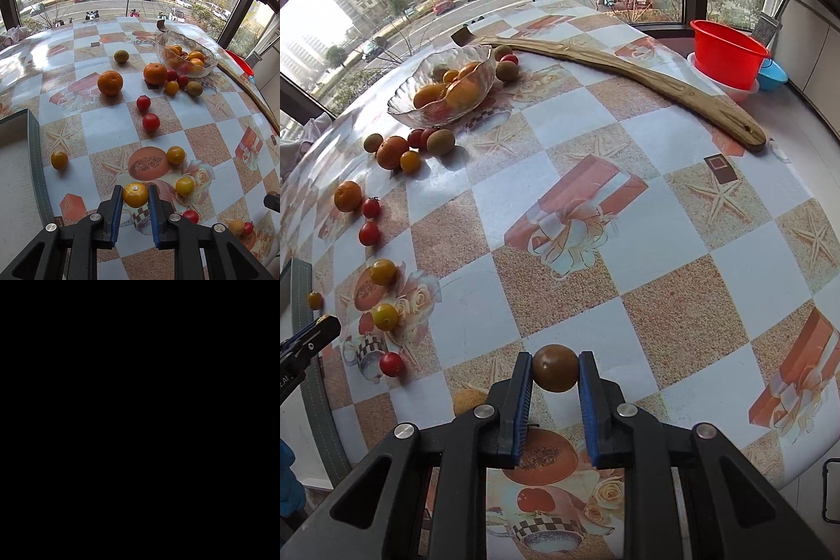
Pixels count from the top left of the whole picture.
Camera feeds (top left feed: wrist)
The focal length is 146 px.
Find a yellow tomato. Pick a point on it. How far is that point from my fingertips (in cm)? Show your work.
Where the fingertips would meet: pixel (135, 189), depth ≈ 13.1 cm
Yellow tomato: pixel (135, 195), depth ≈ 11.0 cm
Ahead = object depth - fingertip depth = 11.0 - 13.1 = -2.1 cm
Right of the fingertips ≈ 0.0 cm
Down from the fingertips ≈ -0.1 cm
Total distance = √(ahead² + right² + down²) = √((-2.1)² + 0.0² + (-0.1)²) = 2.1 cm
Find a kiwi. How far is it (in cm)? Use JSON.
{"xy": [194, 88], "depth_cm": 20.6}
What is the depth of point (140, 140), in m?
0.18
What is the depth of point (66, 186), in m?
0.15
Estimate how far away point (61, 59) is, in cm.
22.7
